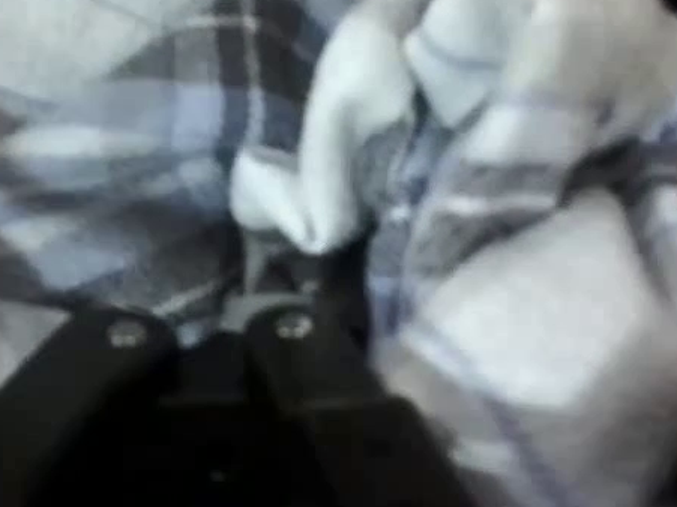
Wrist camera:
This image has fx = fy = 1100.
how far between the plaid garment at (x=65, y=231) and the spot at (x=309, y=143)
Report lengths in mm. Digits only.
37

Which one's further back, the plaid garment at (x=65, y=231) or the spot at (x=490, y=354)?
plaid garment at (x=65, y=231)

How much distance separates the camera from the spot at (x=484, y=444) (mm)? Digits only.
105

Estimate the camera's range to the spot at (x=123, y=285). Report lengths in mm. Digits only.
144

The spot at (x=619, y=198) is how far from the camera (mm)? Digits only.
126

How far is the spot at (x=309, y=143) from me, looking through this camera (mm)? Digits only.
127

